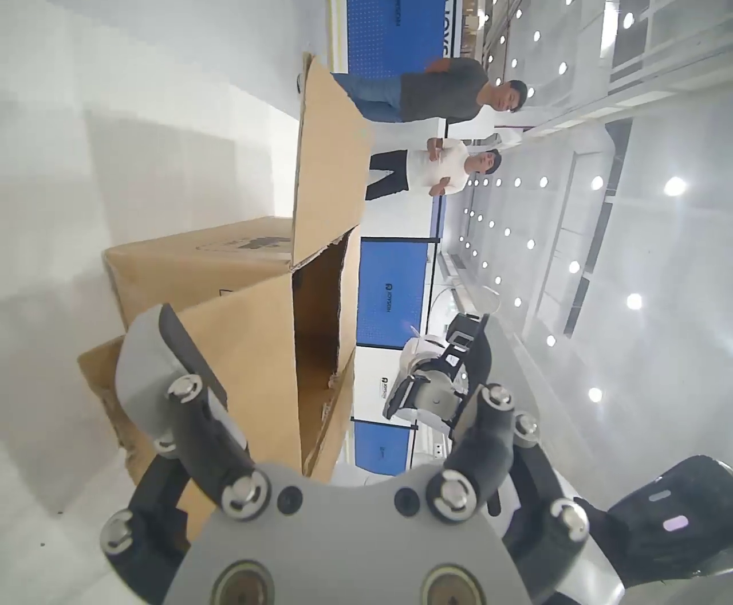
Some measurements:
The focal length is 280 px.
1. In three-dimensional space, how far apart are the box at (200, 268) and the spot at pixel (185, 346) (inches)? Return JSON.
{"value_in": 4.8}
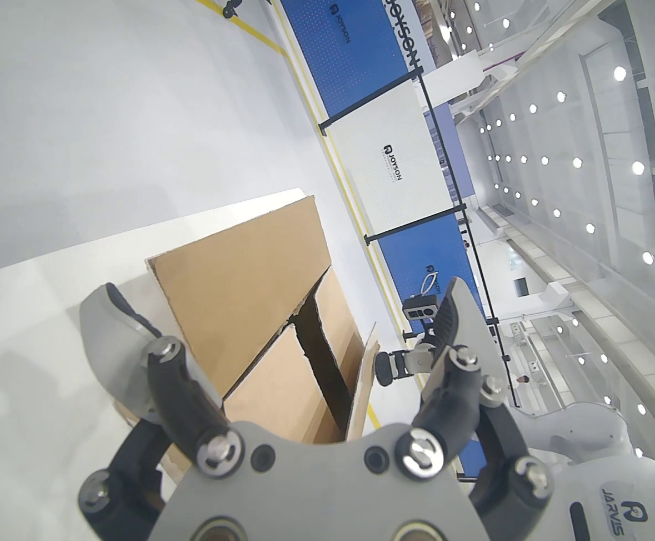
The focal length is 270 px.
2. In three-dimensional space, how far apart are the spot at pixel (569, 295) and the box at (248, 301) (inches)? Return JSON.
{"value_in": 303.9}
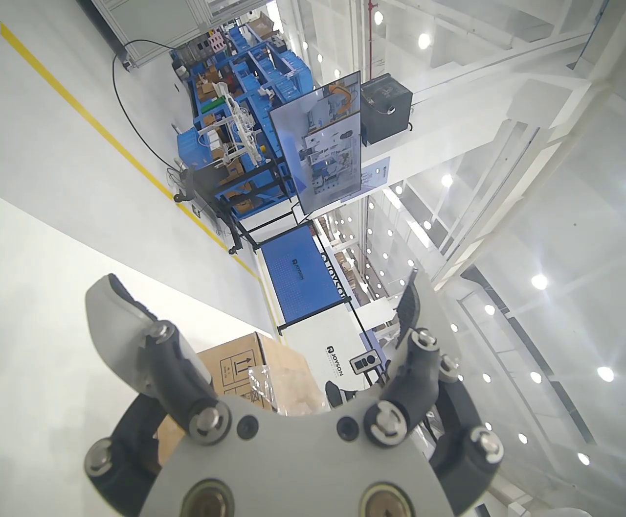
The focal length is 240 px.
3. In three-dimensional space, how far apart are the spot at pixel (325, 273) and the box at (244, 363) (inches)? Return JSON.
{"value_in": 129.6}
